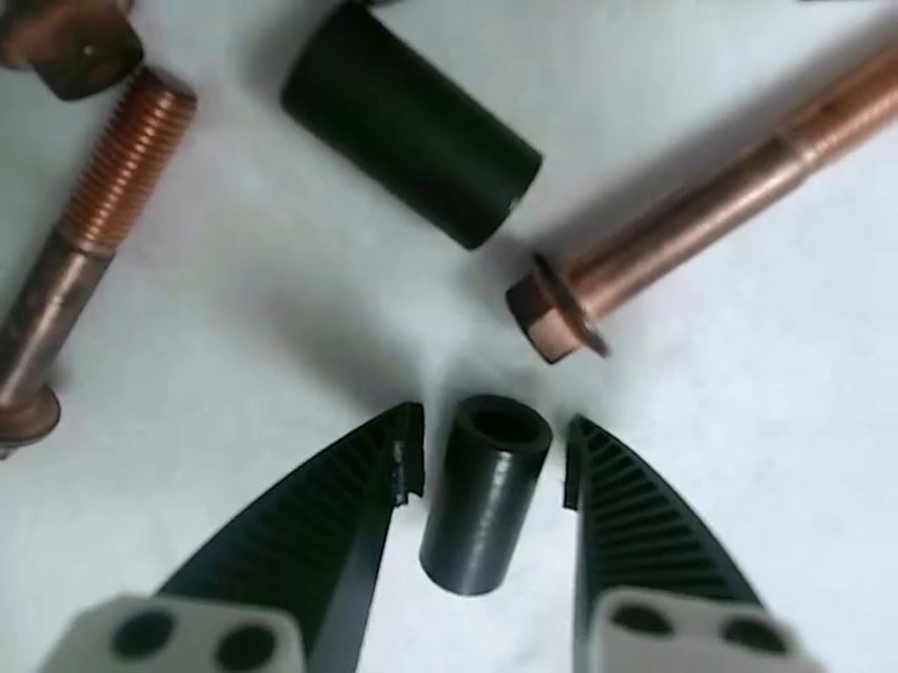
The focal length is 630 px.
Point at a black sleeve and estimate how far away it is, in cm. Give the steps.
Pixel: (484, 497)
Edge pixels: (448, 591), (512, 398)
Apparent span = sqrt((512 - 448)^2 + (591 - 398)^2) = 203 px
Physical span ≈ 4.1 cm
Distance = focal length * physical span / apparent span = 630 * 4.1 / 203 = 12.7 cm
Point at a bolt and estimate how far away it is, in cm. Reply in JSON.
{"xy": [674, 232], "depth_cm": 10.0}
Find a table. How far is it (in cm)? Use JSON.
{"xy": [786, 464], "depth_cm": 12.5}
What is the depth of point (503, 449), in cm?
11.4
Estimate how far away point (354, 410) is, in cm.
12.8
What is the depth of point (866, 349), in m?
0.114
